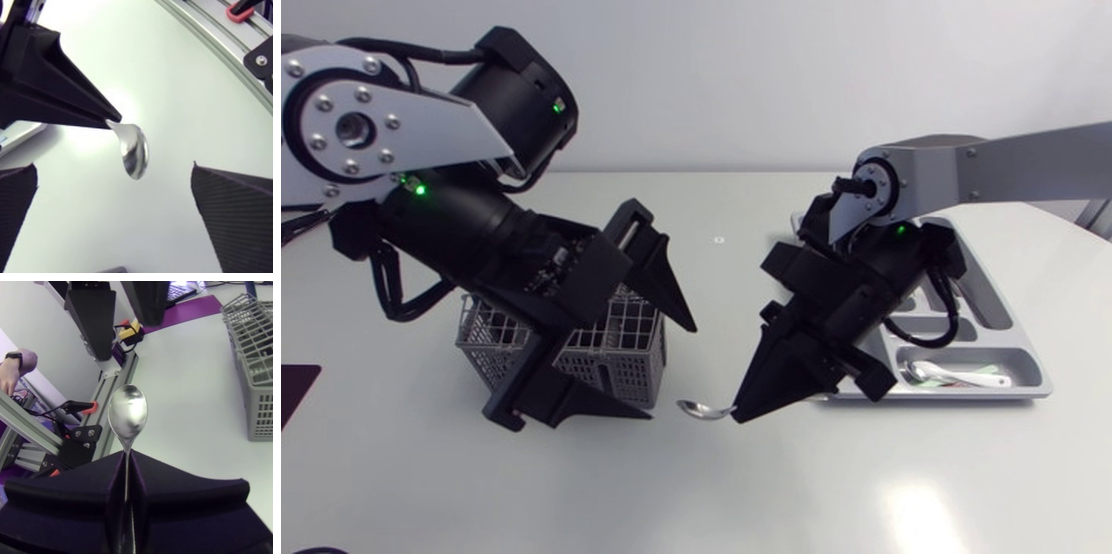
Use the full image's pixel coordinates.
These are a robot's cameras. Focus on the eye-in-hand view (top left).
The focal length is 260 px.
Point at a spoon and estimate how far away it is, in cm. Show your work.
Pixel: (133, 151)
Edges: (124, 124), (143, 174)
Apparent size = sqrt((143 - 124)^2 + (174 - 124)^2) = 53 px
Actual size: about 3.3 cm
Distance from the camera = focal length * actual size / apparent size = 260 * 3.3 / 53 = 16.2 cm
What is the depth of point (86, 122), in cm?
17.2
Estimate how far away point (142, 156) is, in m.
0.147
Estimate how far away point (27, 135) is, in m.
0.371
